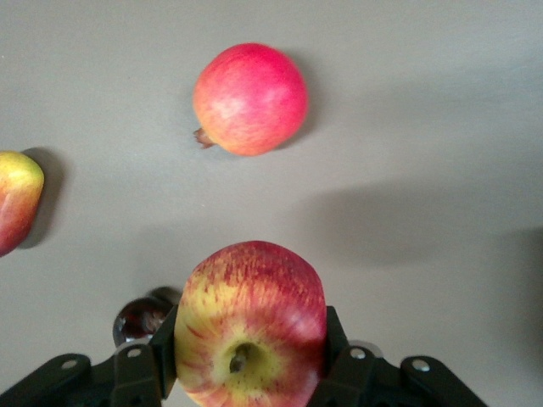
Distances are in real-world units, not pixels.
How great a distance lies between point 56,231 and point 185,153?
16.6 cm

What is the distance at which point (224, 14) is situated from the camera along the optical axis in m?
0.257

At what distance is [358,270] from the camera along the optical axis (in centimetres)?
29.0

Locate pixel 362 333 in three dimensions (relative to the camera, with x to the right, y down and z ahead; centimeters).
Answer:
(8.2, 11.8, 30.5)

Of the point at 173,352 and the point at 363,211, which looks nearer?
the point at 173,352

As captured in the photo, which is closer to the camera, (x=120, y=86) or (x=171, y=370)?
(x=171, y=370)

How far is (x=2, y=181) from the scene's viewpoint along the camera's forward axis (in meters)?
0.277

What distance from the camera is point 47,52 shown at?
28.7 cm

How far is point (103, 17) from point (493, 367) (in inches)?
17.91

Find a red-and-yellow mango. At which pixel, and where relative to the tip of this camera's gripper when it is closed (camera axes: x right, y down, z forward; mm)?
[17,200], offset (-217, -68, 124)

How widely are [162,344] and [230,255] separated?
43mm

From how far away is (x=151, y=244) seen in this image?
31.7 cm

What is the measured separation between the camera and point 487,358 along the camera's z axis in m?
0.291

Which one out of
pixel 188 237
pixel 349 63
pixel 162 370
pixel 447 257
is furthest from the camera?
pixel 188 237

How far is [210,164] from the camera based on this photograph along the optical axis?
0.288m

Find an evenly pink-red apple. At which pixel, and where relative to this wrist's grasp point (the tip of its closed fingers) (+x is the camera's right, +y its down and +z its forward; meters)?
(250, 99), offset (-0.004, -0.128, 0.036)

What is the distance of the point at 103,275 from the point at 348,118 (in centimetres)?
28.4

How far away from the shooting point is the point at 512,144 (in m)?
0.246

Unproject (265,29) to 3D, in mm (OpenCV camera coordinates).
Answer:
(-7, -139, 255)
